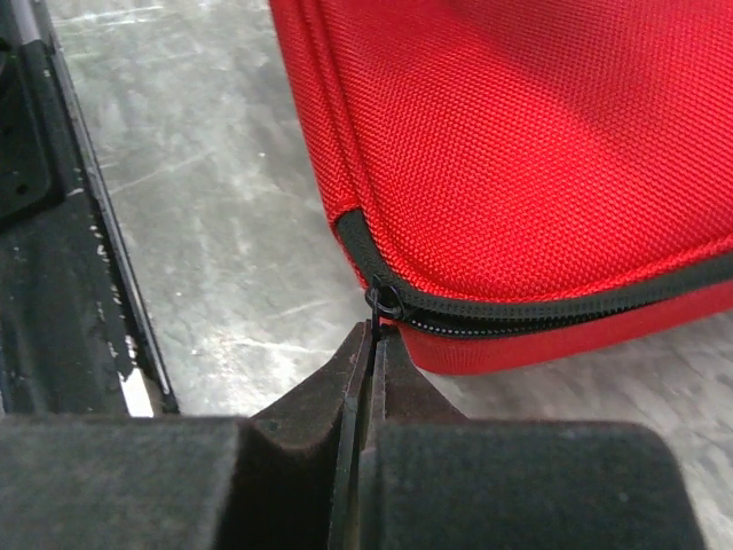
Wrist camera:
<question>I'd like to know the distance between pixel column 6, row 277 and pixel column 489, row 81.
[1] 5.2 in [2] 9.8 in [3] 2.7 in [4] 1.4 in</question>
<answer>[2]</answer>
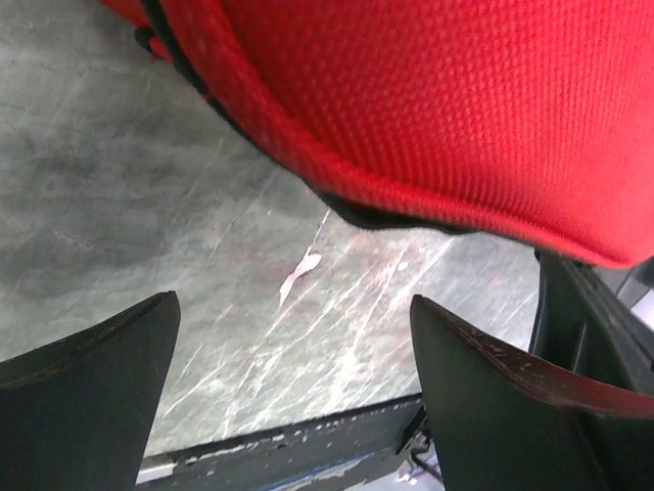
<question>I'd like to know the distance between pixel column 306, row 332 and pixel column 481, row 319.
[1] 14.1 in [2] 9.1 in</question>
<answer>[2]</answer>
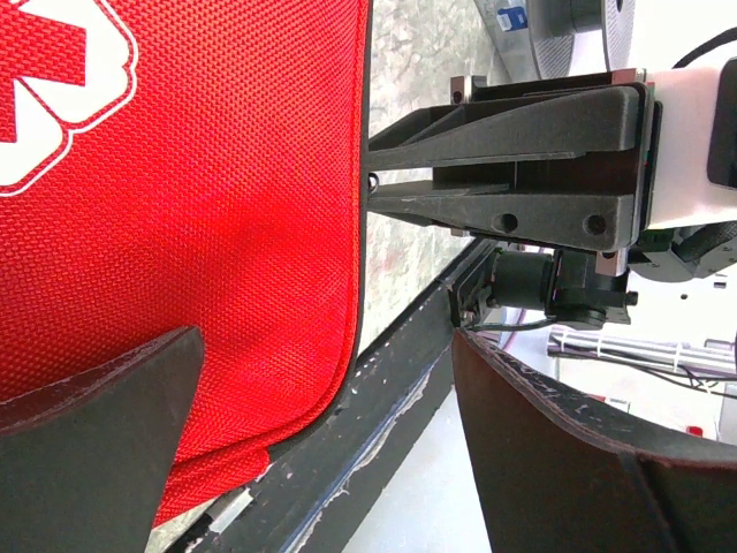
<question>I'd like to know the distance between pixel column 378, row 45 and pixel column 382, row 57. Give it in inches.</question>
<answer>0.3 in</answer>
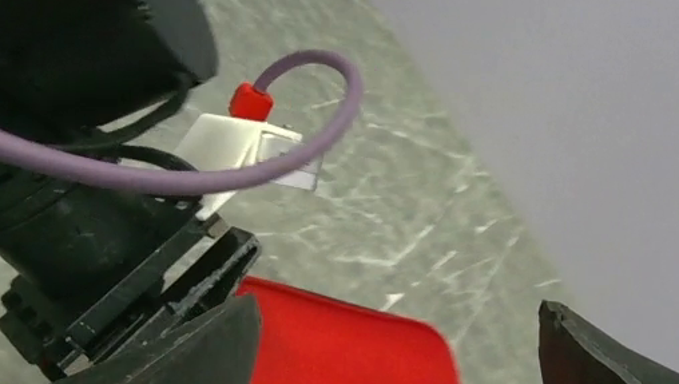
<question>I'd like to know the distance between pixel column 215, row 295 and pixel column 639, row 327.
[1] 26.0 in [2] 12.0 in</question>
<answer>[1]</answer>
